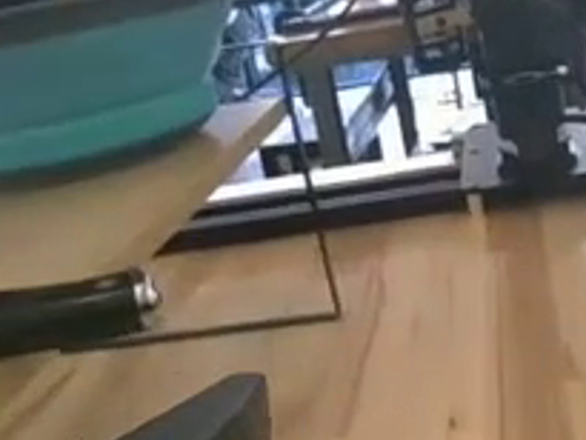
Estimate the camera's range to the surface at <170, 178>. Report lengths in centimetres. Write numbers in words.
forty-three centimetres
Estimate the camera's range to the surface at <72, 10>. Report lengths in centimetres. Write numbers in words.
forty-two centimetres
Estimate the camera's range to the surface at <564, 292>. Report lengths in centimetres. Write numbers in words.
fifty-six centimetres
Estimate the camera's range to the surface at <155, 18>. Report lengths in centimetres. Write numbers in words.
forty-four centimetres
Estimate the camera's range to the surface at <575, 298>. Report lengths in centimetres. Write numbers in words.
fifty-five centimetres
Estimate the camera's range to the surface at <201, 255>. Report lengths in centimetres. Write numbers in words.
eighty centimetres
